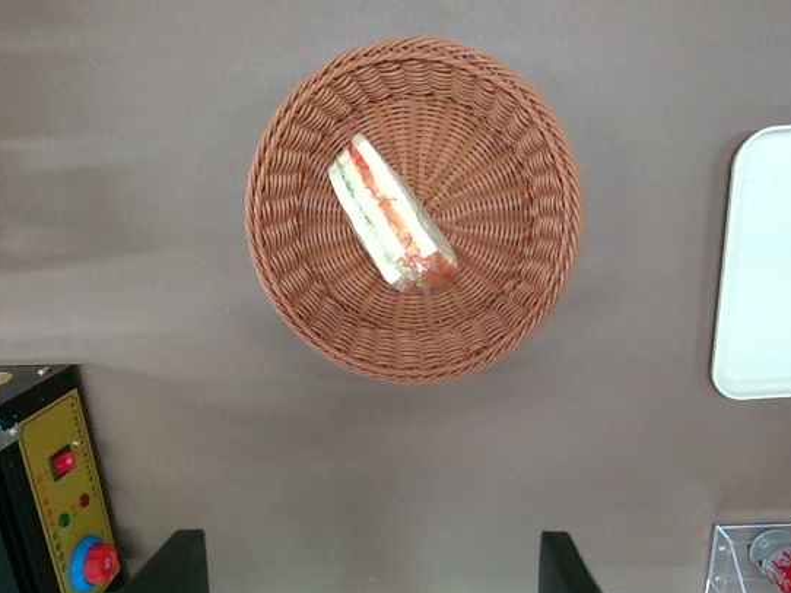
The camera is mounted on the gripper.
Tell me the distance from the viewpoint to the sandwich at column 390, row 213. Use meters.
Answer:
0.445
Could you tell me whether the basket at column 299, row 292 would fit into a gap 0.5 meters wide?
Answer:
Yes.
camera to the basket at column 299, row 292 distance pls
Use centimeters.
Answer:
53.2
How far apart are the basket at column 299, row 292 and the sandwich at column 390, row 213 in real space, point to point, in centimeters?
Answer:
13.5
